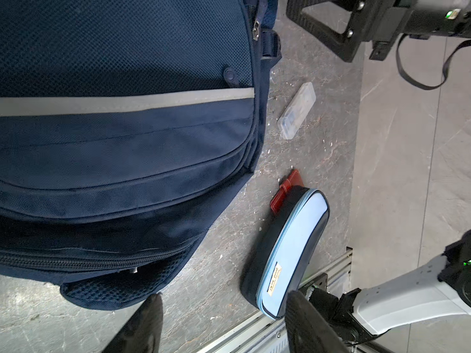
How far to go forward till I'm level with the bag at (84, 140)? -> 0.084 metres more.
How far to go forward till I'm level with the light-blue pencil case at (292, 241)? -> 0.247 metres more.
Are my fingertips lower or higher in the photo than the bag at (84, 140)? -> In the photo, the fingertips appear lower than the bag at (84, 140).
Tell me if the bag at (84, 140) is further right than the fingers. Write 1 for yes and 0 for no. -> 0
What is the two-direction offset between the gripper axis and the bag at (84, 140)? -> Move 0.094 metres left and 0.046 metres up.
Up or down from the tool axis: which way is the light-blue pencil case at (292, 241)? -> Shift down.
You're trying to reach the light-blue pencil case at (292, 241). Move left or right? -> Right, I think.
